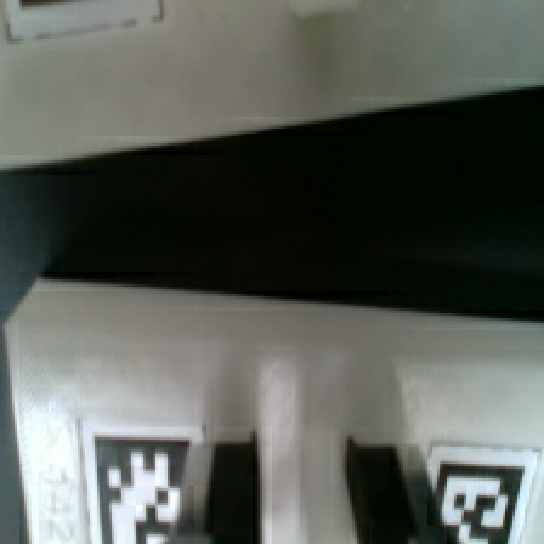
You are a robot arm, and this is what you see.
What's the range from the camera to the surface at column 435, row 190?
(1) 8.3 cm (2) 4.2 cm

1

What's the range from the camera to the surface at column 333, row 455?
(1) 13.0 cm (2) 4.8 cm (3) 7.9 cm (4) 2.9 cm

3

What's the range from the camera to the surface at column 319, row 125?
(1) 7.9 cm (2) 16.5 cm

1

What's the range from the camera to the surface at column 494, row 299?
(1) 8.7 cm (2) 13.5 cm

1

